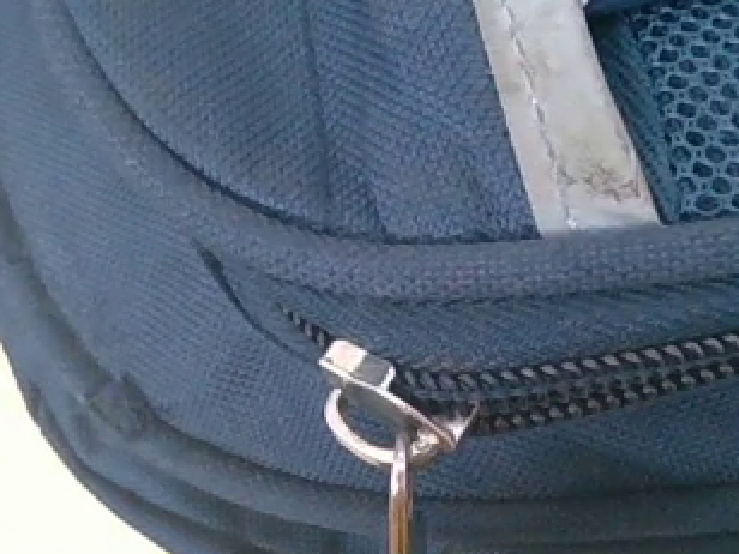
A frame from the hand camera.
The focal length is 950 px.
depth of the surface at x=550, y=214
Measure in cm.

8.7 centimetres

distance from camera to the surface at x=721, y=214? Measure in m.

0.087 metres

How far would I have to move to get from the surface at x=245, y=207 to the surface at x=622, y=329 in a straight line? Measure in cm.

3.9 centimetres

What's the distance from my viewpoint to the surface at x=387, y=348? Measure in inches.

3.7 inches

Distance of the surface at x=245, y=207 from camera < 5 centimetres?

no

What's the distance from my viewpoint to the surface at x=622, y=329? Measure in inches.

3.4 inches

